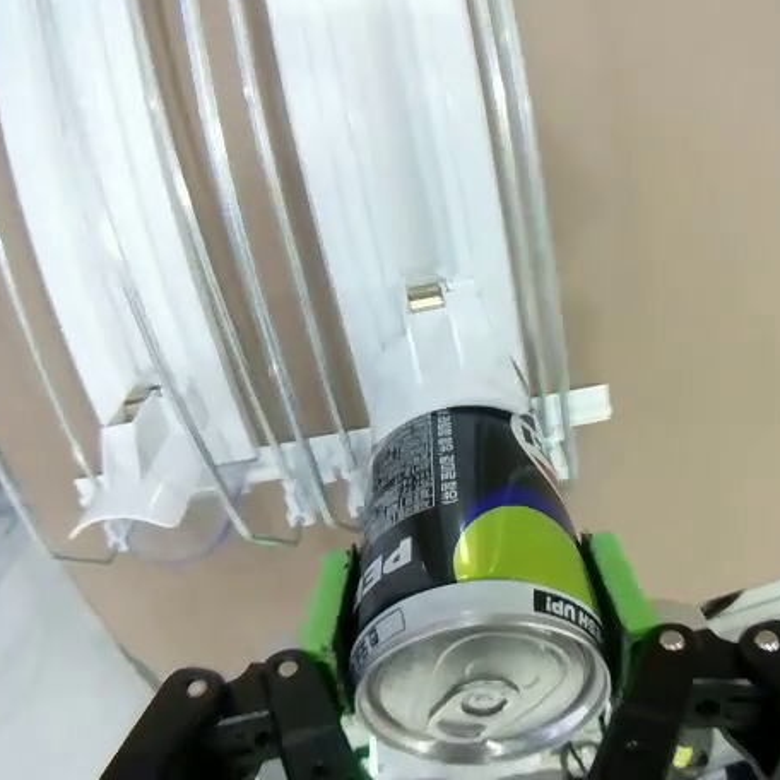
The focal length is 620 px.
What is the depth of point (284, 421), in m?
0.251
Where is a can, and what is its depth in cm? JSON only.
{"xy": [478, 667], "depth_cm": 11.2}
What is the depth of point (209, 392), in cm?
23.7
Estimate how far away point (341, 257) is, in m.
0.217
